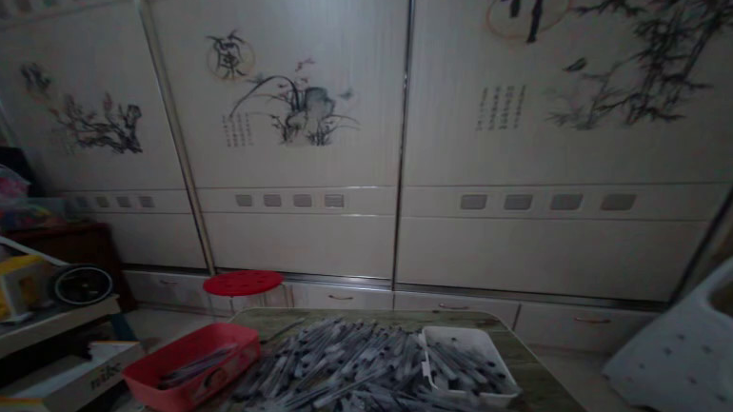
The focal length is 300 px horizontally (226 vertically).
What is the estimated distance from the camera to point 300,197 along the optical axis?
1.378 metres

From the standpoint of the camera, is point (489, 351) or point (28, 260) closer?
point (489, 351)

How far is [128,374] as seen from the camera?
1.239ft

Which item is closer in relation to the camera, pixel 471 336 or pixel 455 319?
pixel 471 336

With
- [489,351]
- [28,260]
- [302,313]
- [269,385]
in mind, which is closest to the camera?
[269,385]

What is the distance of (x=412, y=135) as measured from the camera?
48.03 inches

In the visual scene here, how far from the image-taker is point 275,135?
1363 millimetres

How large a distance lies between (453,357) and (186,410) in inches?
17.30

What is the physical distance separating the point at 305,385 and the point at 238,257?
4.185 feet

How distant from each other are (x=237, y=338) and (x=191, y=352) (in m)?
0.092

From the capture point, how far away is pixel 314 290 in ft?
4.600

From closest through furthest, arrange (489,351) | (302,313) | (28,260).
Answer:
(489,351)
(302,313)
(28,260)

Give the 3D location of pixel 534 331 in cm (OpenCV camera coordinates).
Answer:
(71.4, 69.9, 120.1)

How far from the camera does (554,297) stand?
120.4 cm

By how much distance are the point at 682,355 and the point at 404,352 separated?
42.20 inches

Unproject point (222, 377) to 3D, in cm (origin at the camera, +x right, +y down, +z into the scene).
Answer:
(-23.8, 36.8, 40.6)

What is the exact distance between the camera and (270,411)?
0.347 metres

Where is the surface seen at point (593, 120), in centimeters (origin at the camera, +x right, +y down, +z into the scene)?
(66.4, -31.0, 108.4)

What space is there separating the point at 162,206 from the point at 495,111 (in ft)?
5.229

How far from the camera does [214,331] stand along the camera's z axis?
529mm

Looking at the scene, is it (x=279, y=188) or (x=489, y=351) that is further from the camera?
(x=279, y=188)

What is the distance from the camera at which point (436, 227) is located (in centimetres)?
125.5

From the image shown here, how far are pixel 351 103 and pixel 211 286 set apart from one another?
1.063 m
